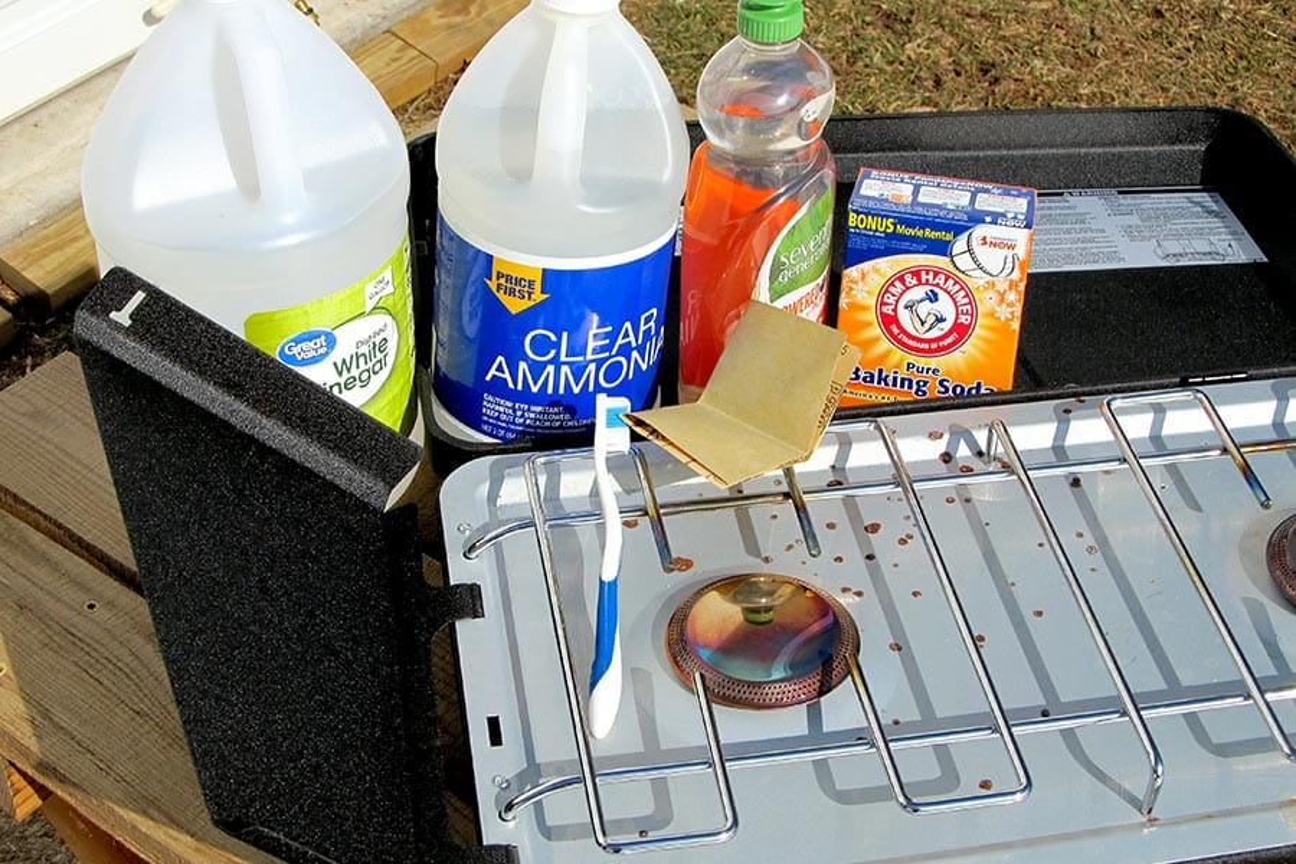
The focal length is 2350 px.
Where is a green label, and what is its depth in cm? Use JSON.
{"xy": [352, 340], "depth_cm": 112.6}
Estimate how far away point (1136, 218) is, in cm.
139.1
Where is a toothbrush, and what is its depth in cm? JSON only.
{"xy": [606, 569], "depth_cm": 105.6}
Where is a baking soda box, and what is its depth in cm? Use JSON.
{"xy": [932, 284], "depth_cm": 122.7}
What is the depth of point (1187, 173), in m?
1.421
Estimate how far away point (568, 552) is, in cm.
115.5
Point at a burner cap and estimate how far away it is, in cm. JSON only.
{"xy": [762, 641], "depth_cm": 109.8}
